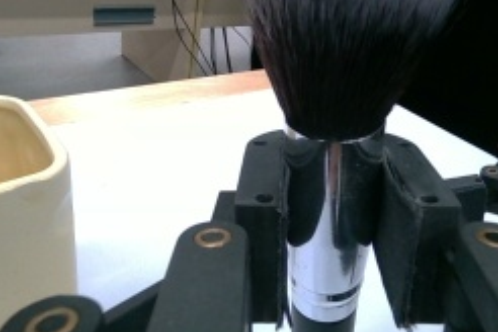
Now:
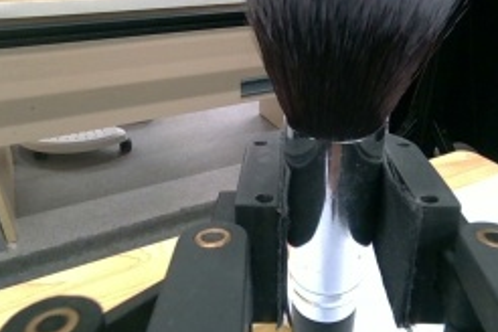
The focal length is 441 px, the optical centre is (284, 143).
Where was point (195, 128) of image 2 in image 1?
[44, 62]
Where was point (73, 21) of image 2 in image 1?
out of view
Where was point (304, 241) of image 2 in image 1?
moved
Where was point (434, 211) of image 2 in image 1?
on the gripper
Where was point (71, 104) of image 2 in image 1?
out of view
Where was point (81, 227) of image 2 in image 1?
out of view
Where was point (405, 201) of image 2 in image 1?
on the gripper
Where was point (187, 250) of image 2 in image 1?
on the gripper
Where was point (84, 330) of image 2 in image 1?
on the gripper
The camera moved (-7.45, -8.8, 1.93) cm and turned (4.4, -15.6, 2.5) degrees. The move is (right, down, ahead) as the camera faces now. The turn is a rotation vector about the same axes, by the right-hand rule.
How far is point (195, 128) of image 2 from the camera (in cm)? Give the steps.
In image 1: (44, 62)
Lens distortion: small
Corrected for the turn = (44, 62) rotated by (-4.4, 15.6, -2.5) degrees = (182, 110)
Parallax in y = 110 − 128 = -18 px
Pixels from centre = 110 − 143 = -33 px
Depth = (focal length × move down − pixels from centre × move ahead) ÷ parallax = (441 × (-8.8) − (-33) × 1.93) ÷ (-18) = (-3880.8 − (-63.69)) ÷ (-18) = -3817.11 ÷ (-18) = 212.1 cm
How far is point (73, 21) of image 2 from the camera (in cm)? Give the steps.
In image 1: out of view, so can't triangulate
Depth ≈ 96.1 cm
